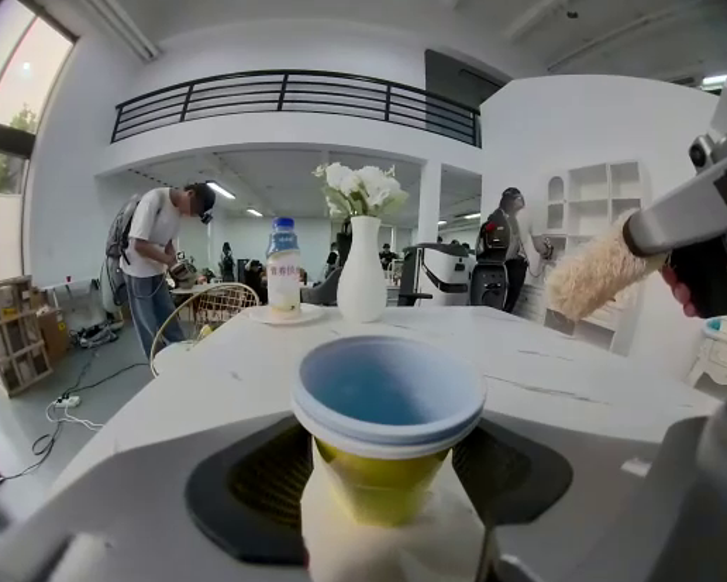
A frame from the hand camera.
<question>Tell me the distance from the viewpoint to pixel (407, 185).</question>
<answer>4.10 meters or so.</answer>
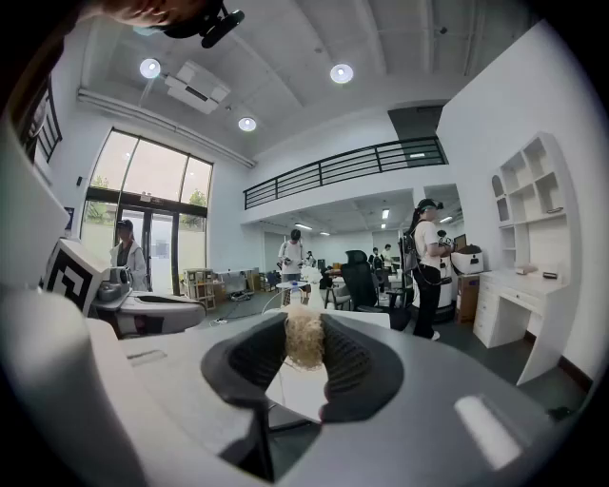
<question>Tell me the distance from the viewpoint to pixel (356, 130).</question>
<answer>3.20 meters or so.</answer>
